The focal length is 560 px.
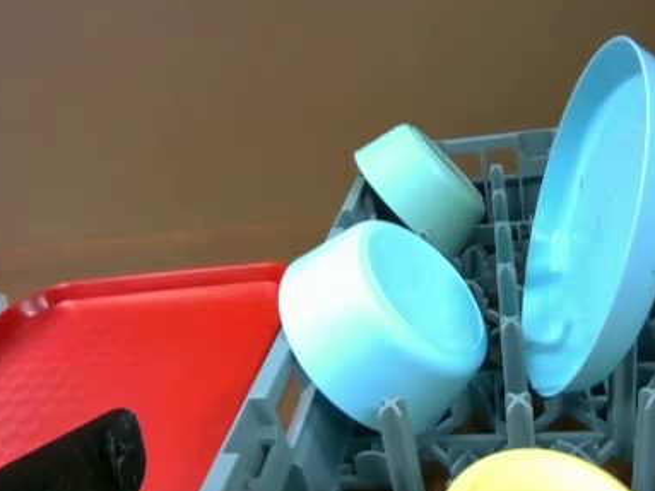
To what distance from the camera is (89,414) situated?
1.387 feet

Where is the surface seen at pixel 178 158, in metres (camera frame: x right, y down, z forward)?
(-0.168, -0.101, 0.668)

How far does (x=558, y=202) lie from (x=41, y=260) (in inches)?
24.29

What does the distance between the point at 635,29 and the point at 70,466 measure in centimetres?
56.7

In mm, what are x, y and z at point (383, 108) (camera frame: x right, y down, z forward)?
(61, -144, 578)

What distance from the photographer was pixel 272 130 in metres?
0.622

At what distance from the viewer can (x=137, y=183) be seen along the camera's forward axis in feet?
2.294

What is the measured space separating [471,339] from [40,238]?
0.668m

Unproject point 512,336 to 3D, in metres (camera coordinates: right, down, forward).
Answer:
(0.089, 0.044, 0.257)

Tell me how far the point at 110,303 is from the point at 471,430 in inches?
15.49

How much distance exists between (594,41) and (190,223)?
498mm

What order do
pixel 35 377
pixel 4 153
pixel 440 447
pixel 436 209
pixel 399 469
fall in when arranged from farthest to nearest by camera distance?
pixel 4 153
pixel 35 377
pixel 436 209
pixel 440 447
pixel 399 469

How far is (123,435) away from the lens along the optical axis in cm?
9.5

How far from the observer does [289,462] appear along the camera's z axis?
0.256m

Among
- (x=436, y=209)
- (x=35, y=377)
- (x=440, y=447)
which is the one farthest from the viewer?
(x=35, y=377)

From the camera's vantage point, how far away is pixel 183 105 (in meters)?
0.634

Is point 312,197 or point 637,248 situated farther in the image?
point 312,197

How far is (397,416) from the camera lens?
0.226m

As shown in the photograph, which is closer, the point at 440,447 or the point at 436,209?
the point at 440,447

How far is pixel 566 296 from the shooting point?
33.3 centimetres

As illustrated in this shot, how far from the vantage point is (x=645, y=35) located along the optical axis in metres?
0.482

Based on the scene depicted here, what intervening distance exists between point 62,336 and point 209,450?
0.800ft

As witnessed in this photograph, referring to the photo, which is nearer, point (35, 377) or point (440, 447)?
point (440, 447)
